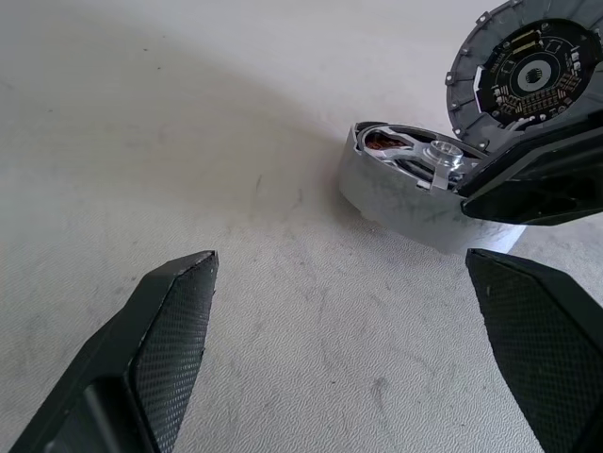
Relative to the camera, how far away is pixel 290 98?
0.244 metres

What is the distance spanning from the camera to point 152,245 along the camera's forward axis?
148 mm

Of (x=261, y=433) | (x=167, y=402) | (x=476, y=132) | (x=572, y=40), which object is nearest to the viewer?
(x=167, y=402)

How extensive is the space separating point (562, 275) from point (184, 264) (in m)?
0.081

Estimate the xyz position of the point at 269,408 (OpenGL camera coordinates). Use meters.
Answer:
(-0.011, -0.060, -0.123)

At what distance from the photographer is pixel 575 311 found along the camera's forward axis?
0.213 feet

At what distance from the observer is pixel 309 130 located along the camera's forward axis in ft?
0.748

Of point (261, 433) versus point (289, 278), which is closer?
point (261, 433)

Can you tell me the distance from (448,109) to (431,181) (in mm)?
64

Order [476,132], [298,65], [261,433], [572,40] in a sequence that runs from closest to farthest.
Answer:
1. [261,433]
2. [572,40]
3. [476,132]
4. [298,65]

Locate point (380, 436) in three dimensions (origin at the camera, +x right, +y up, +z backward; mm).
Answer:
(27, -73, -127)

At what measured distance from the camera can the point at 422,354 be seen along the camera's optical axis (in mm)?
152

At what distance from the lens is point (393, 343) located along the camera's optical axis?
15.2 cm

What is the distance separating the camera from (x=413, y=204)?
0.522 ft

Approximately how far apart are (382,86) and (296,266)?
197 millimetres

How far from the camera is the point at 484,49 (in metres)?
0.173

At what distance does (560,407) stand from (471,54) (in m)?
0.166

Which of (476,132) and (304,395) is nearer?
(304,395)

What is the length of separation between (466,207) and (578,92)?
0.228ft

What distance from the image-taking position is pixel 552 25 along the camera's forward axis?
150mm

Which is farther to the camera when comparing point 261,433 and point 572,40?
point 572,40

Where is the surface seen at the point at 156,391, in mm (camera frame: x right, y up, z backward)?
(-25, -29, -64)

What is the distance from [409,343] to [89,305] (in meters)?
0.123
